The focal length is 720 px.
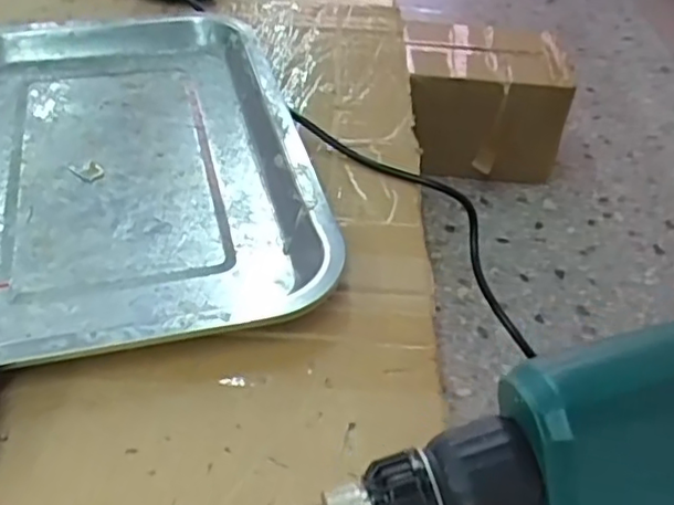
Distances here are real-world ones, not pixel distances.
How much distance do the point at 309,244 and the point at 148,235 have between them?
3.34 inches

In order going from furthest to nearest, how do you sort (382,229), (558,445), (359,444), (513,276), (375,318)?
(513,276)
(382,229)
(375,318)
(359,444)
(558,445)

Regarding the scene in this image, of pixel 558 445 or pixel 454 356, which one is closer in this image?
pixel 558 445

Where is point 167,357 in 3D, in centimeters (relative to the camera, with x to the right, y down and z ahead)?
(-7.4, 4.6, 31.3)

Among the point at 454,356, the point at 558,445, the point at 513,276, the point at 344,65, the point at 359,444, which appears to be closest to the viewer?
the point at 558,445

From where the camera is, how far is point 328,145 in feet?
1.414

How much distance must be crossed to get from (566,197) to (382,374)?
1.606 meters

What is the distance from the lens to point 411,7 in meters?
2.744

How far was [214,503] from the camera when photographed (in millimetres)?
265

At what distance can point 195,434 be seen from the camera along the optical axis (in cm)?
28.6

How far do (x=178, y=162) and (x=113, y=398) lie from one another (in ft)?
0.533

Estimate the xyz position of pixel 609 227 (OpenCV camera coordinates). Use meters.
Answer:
(0.649, -0.061, 1.740)

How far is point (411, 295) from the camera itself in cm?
35.0

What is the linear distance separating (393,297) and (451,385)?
1.019 meters

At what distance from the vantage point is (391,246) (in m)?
0.376

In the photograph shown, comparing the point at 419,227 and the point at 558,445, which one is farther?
the point at 419,227

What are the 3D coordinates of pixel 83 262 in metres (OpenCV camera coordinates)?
(-0.125, 0.005, 0.349)

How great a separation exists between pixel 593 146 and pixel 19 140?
1.843 metres

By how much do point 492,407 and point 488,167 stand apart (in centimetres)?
70.9

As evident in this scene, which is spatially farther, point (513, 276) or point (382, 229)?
point (513, 276)

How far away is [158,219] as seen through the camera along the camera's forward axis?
1.231ft

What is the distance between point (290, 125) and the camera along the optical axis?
1.351 feet

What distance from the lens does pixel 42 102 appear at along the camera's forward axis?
45.7cm
